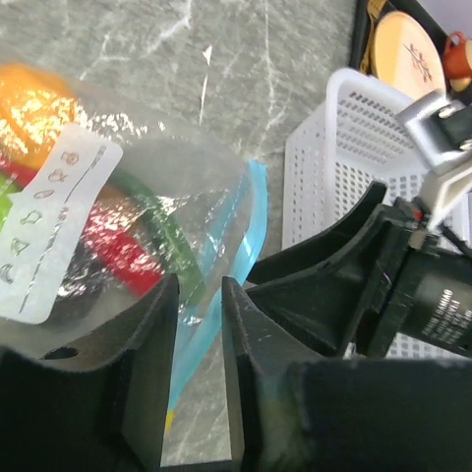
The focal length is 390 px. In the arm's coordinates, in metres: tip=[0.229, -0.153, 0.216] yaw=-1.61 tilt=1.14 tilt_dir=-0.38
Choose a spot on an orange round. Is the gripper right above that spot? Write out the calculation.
Orange round: at (31, 102)
Spot straight below the gripper: (63, 288)
Offset right in the picture ≈ -0.046 m
Offset up in the picture ≈ 0.120 m
Picture right, in the arm's axes = (cos(yaw), sin(yaw)) = (cos(-1.61), sin(-1.61)) = (-0.039, -0.999)
Picture up, in the arm's axes = (-sin(yaw), cos(yaw)) = (0.999, -0.039)
Move = offset right × picture right + offset up × picture up = -0.046 × (-0.039, -0.999) + 0.120 × (0.999, -0.039) = (0.122, 0.041) m
Goal = tip + move = (0.229, -0.153) + (0.122, 0.041) = (0.351, -0.112) m
Distance to move = √(0.122² + 0.041²) = 0.129 m
Lined up (within 0.02 m)? 0.129 ≥ 0.02, so no
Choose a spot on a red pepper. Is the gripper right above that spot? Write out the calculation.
Red pepper: at (123, 263)
Spot straight below the gripper: (63, 288)
Offset right in the picture ≈ 0.033 m
Offset up in the picture ≈ 0.020 m
Picture right, in the arm's axes = (cos(yaw), sin(yaw)) = (cos(-1.61), sin(-1.61)) = (-0.039, -0.999)
Picture up, in the arm's axes = (-sin(yaw), cos(yaw)) = (0.999, -0.039)
Move = offset right × picture right + offset up × picture up = 0.033 × (-0.039, -0.999) + 0.020 × (0.999, -0.039) = (0.019, -0.034) m
Goal = tip + move = (0.229, -0.153) + (0.019, -0.034) = (0.248, -0.187) m
Distance to move = √(0.019² + (-0.034)²) = 0.039 m
Lined up (within 0.02 m)? 0.039 ≥ 0.02, so no
